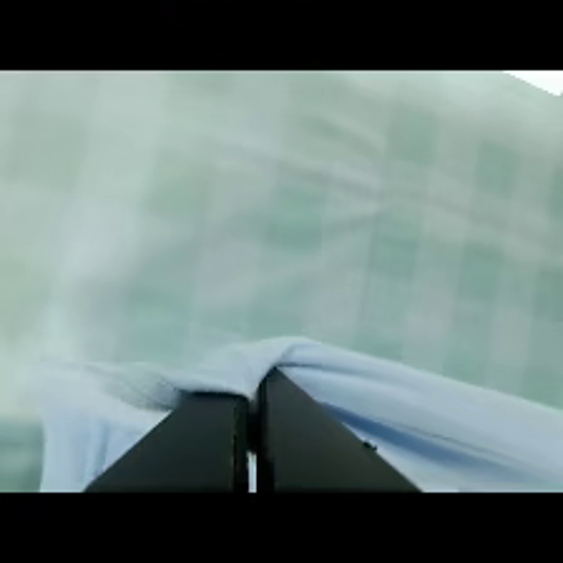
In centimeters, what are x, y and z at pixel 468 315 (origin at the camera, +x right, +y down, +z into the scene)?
(14.8, 1.7, 43.4)

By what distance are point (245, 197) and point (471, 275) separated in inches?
7.04

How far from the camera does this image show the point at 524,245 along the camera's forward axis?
1.480 ft

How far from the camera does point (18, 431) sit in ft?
1.061

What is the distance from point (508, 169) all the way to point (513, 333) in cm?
12.1

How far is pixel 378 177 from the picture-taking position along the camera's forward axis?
0.406 m

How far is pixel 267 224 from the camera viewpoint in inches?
14.86

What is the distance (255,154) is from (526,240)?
8.74 inches

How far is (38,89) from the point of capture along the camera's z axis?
1.074 feet

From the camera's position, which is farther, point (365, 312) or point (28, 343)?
point (365, 312)

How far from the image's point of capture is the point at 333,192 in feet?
1.292

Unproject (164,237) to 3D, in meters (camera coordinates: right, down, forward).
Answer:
(-0.057, -0.032, 0.354)

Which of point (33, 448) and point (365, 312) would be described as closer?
point (33, 448)

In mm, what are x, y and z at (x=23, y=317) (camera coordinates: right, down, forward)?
(-129, 14, 327)

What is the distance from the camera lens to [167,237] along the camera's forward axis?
354mm

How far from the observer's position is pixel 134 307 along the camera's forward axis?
34.8 cm

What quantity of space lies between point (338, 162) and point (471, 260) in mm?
125

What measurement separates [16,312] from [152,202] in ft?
0.318

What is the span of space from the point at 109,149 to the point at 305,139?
0.126 metres

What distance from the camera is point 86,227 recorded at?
33.8 centimetres
